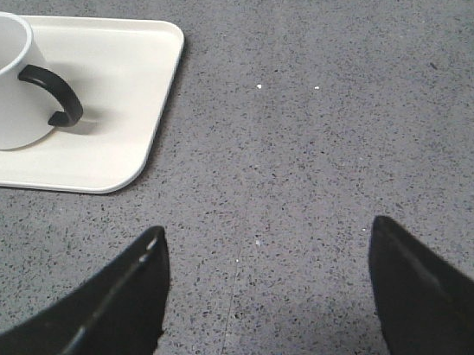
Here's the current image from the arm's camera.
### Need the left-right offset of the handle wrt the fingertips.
188mm left

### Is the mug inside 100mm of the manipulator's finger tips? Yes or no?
no

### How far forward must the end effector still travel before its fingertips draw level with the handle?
237mm

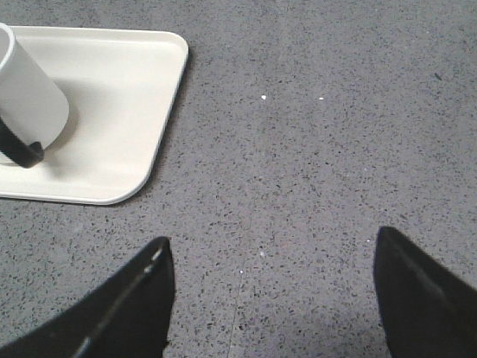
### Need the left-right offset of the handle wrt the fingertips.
200mm left

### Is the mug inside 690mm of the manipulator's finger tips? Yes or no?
yes

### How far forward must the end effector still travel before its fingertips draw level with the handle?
220mm

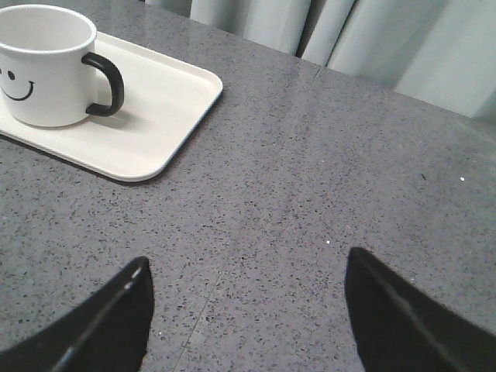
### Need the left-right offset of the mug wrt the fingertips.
172mm left

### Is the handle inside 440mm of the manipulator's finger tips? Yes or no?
yes

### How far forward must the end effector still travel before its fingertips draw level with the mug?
243mm

